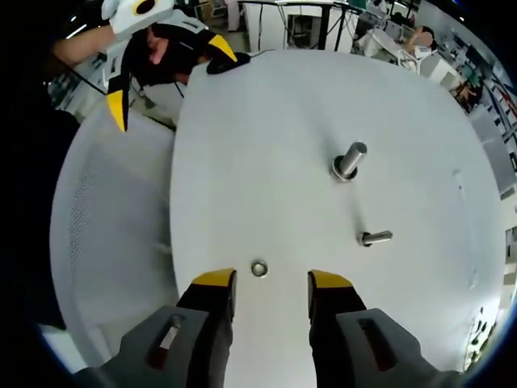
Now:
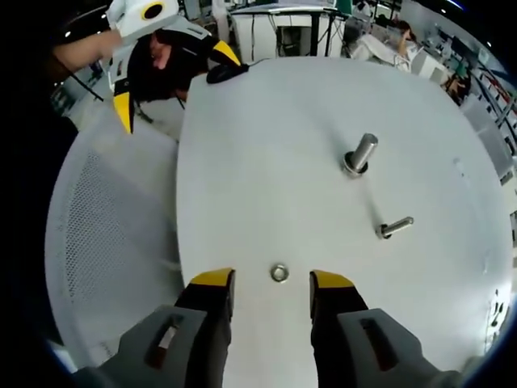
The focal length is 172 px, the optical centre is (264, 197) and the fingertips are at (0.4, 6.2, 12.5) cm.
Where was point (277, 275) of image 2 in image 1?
[257, 270]
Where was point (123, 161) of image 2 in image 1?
[122, 151]
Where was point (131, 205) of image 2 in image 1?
[129, 193]
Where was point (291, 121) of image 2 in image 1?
[285, 120]
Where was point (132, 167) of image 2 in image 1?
[130, 156]
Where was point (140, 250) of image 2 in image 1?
[137, 236]
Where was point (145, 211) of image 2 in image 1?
[142, 198]
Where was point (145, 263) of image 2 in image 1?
[140, 247]
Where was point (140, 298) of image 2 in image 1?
[135, 283]
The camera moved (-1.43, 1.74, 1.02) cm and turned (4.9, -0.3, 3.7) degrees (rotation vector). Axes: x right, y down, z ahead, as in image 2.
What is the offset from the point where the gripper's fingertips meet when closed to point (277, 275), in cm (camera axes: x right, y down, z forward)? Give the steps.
Match in image 1: (257, 270)
Lens distortion: small
Corrected for the turn = (257, 270) rotated by (-4.9, 0.3, -3.7) degrees = (263, 288)
Disparity in x = 263 − 277 = -14 px
Pixels from centre = 263 − 264 = -1 px
Depth = (focal length × move right − pixels from centre × move ahead) ÷ disparity = (172 × (-1.43) − (-1) × 1.02) ÷ (-14) = (-245.96 − (-1.02)) ÷ (-14) = -244.94 ÷ (-14) = 17.5 cm
Right of the camera ≈ 1.4 cm
Down from the camera ≈ 8.5 cm
From the fingertips = (right, down, depth) − fingertips = (1.4, 8.5, 17.5) − (0.4, 6.2, 12.5) = (1.0, 2.3, 5.0) cm
Is that point where the fingertips would close? no
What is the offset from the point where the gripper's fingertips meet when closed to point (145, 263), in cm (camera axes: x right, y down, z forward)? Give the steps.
Match in image 1: (140, 247)
Lens distortion: too large to triangulate
Depth by eye ≈ 17.3 cm
Right of the camera ≈ -15.7 cm
Down from the camera ≈ 8.6 cm
From the fingertips = (right, down, depth) − fingertips = (-15.7, 8.6, 17.3) − (0.4, 6.2, 12.5) = (-16.1, 2.4, 4.8) cm
Is that point where the fingertips would close? no
